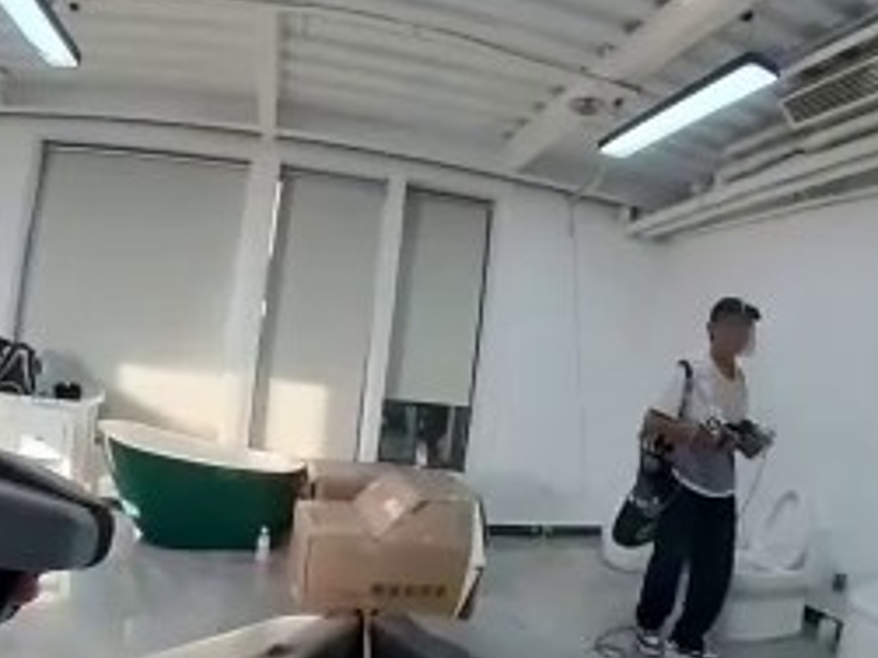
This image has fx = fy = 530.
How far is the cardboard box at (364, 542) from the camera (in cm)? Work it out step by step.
Physical size ≈ 87.8 cm
Opposite edges: (292, 542), (484, 542)
Apparent size = 484 - 292 = 192 px
Distance from the camera = focal length * physical size / apparent size = 530 * 87.8 / 192 = 242.4 cm
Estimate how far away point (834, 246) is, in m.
2.53
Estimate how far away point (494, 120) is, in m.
3.32
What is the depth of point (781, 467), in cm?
275.6
